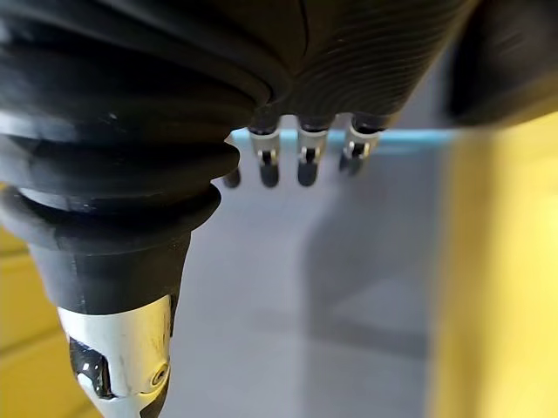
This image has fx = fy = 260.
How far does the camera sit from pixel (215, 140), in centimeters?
6.9cm from the camera.
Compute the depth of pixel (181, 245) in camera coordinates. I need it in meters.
Depth: 0.075m.
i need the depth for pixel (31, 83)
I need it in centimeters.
About 4.0cm.
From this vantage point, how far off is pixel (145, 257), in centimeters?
6.5cm, roughly.
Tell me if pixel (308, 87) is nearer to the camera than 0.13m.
Yes.
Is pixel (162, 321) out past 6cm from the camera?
Yes.
